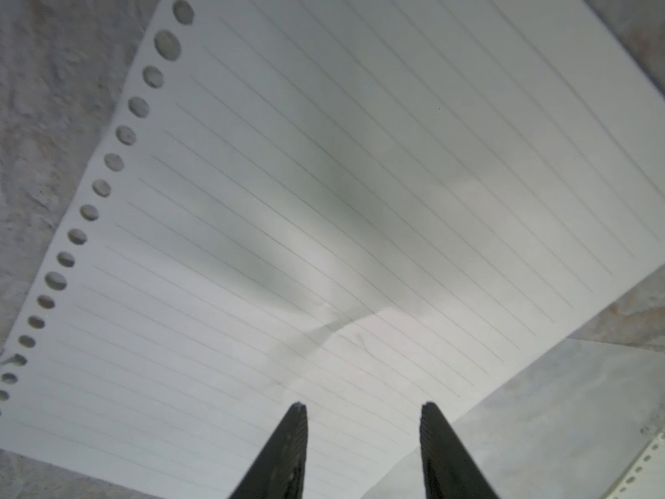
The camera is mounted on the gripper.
Calculate the tool-frame translation, excluding approach, that aligns the gripper with the lined top page located at x=380, y=188. Reply in plain English. You'd go 0.006 meters to the right and 0.060 meters up.
Suppose you drive the end effector forward by 0.02 meters. Would you still come up short of the lined top page located at x=380, y=188? yes
